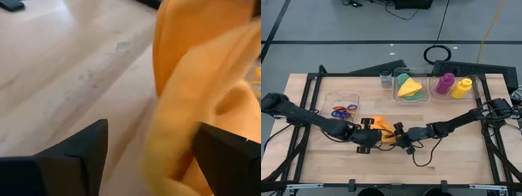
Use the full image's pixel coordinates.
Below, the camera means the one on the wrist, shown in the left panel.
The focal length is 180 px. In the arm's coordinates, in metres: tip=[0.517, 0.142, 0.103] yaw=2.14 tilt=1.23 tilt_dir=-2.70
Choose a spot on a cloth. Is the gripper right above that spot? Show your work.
Cloth: pixel (173, 130)
Where the gripper would land: (146, 128)
Offset right in the image ~ 0.007 m
Offset up in the image ~ -0.011 m
Image right, in the arm's axes = (cos(yaw), sin(yaw)) = (cos(2.14), sin(2.14)) = (-0.539, 0.842)
Image up, in the arm's axes = (-sin(yaw), cos(yaw)) = (-0.842, -0.539)
Move = offset right * image right + offset up * image up = 0.007 * (-0.539, 0.842) + (-0.011) * (-0.842, -0.539) = (0.005, 0.012) m
Goal = tip + move = (0.517, 0.142) + (0.005, 0.012) = (0.522, 0.154) m
Length of the move = sqrt(0.005**2 + 0.012**2) = 0.013 m
Lined up (within 0.02 m)? 0.013 < 0.02, so yes
